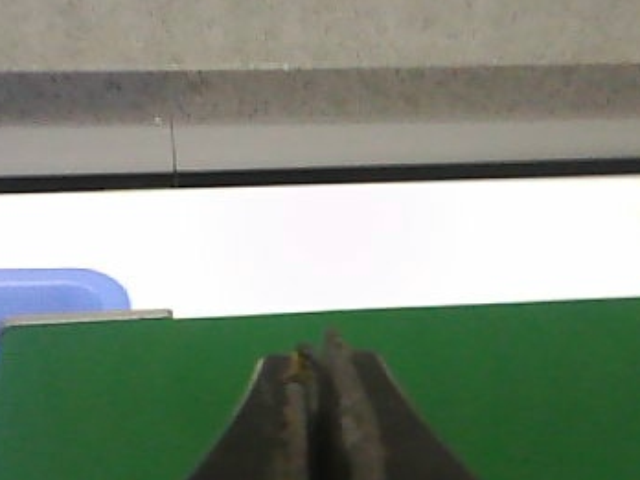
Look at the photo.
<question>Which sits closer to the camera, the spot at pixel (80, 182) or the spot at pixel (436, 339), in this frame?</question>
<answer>Between the spot at pixel (80, 182) and the spot at pixel (436, 339), the one that comes first in depth is the spot at pixel (436, 339).</answer>
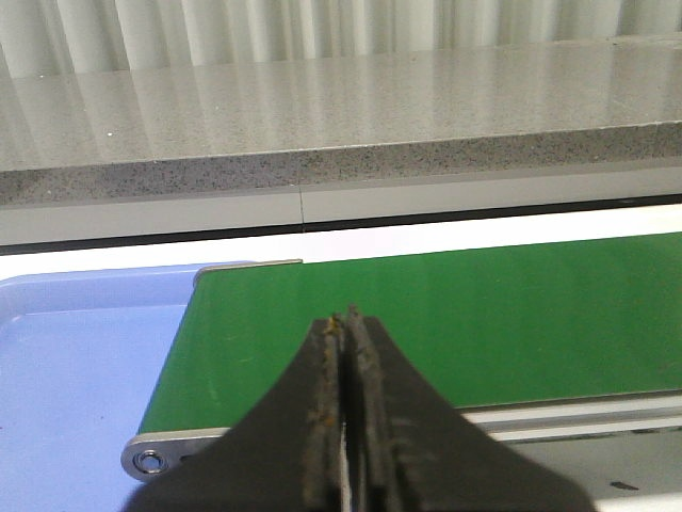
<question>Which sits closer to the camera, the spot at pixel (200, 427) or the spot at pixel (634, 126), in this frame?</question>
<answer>Between the spot at pixel (200, 427) and the spot at pixel (634, 126), the one that comes first in depth is the spot at pixel (200, 427).</answer>
